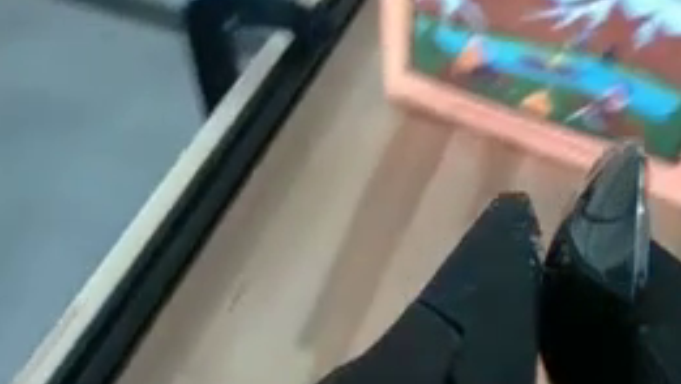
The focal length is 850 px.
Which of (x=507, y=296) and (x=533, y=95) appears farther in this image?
(x=533, y=95)

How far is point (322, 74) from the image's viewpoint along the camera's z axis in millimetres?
548

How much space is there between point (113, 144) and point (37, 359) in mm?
1260

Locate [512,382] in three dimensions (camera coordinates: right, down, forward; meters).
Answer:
(0.013, 0.014, 0.062)

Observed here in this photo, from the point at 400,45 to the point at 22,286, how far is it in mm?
1171

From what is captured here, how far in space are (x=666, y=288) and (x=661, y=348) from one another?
0.012 m

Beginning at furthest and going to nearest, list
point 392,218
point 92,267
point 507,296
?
point 92,267 → point 392,218 → point 507,296

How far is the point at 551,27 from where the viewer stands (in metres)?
0.415

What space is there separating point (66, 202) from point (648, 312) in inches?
62.83

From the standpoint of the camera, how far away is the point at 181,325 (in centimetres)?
45.4

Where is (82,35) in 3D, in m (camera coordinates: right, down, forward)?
(-0.530, -0.330, 1.843)

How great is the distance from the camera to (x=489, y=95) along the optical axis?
1.560ft

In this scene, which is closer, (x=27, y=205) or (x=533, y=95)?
(x=533, y=95)

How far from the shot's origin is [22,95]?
1751 mm

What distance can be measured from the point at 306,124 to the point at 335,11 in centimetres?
8.4

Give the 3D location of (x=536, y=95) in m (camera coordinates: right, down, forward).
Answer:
(0.108, -0.053, 0.458)

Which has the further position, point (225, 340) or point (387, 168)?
point (387, 168)

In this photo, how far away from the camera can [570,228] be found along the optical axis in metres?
0.093

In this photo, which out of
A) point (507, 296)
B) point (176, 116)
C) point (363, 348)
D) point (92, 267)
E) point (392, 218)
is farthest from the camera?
point (176, 116)

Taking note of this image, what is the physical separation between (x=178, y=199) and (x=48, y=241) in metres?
1.137

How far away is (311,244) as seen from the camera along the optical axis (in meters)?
0.475

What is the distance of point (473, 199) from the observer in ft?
1.584

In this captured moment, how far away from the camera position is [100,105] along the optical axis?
1.721 m
